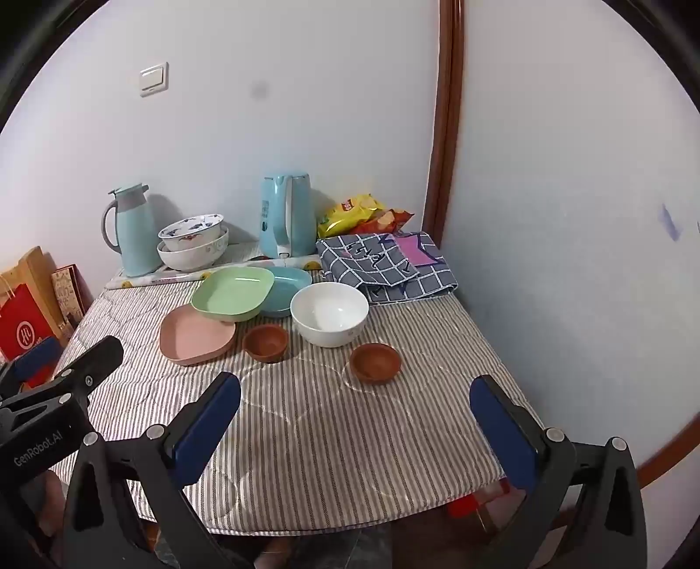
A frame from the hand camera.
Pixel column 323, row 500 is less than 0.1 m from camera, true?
Nope.

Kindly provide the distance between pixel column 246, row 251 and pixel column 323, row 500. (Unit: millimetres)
~612 mm.

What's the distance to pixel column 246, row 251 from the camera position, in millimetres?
~669 mm.

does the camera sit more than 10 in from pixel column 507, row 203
Yep.

